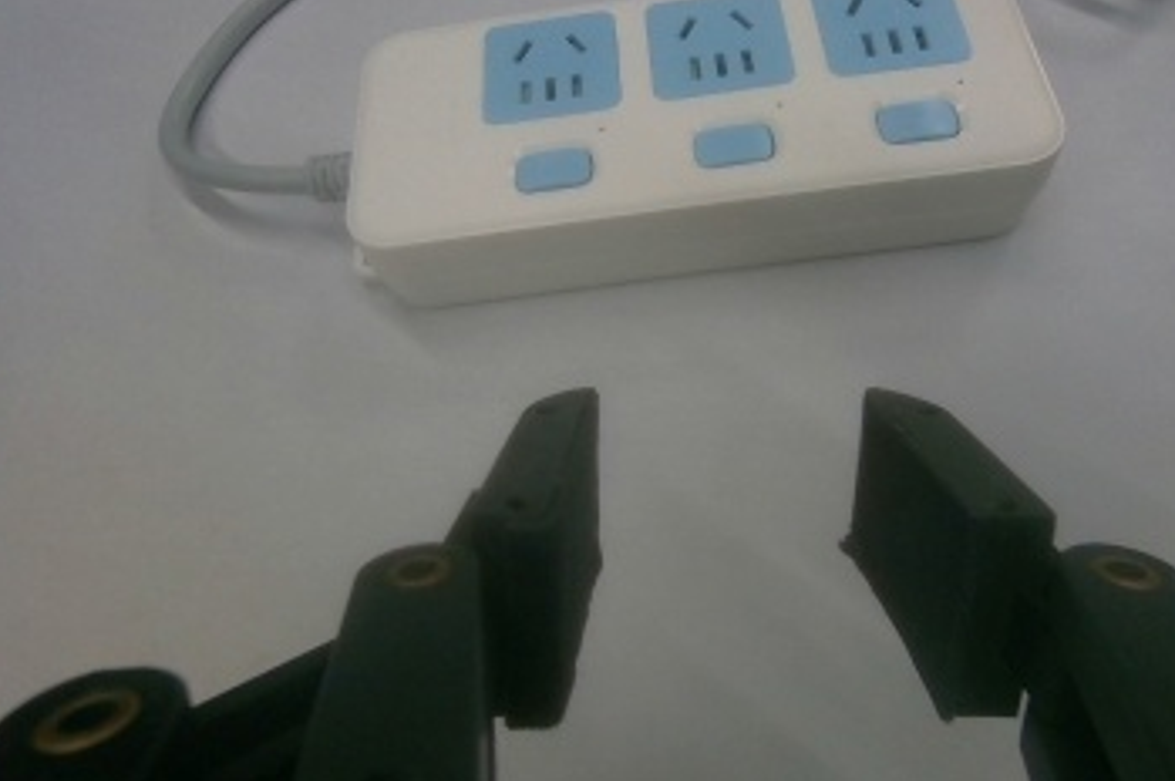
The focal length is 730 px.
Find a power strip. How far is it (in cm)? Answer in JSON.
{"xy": [638, 136], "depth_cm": 17.3}
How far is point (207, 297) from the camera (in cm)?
20.3
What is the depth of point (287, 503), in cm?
17.6
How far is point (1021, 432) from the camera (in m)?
0.167
